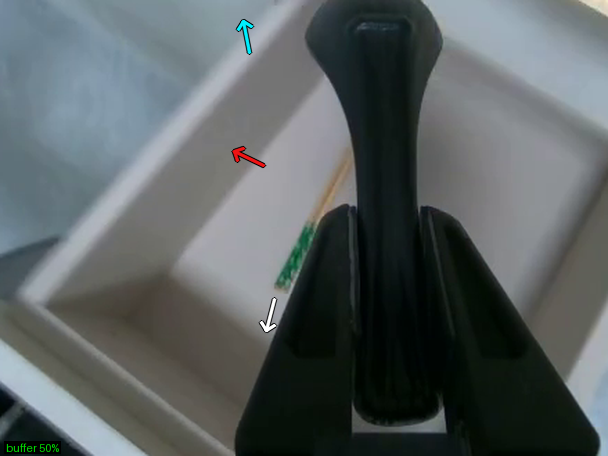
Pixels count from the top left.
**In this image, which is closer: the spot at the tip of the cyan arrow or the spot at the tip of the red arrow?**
the spot at the tip of the red arrow

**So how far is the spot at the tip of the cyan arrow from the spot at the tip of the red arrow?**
173 millimetres

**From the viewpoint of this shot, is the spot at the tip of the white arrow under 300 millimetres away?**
nope

